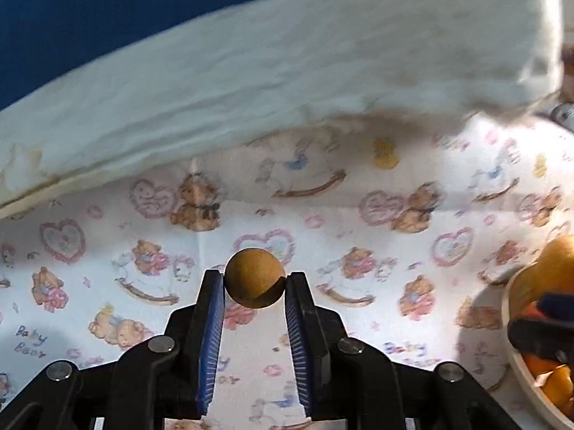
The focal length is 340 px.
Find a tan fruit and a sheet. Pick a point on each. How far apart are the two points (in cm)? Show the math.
Tan fruit: at (255, 279), depth ≈ 11.7 cm
Sheet: at (121, 267), depth ≈ 20.0 cm
Difference across the image ≈ 8.6 cm
Depth difference = 20.0 - 11.7 = 8.3 cm
Straight-line distance = sqrt(difference across the image^2 + depth difference^2) = sqrt(8.6^2 + 8.3^2) = 12.0 cm
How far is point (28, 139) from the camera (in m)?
0.107
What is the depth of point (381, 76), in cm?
8.0
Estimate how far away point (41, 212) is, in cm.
18.5
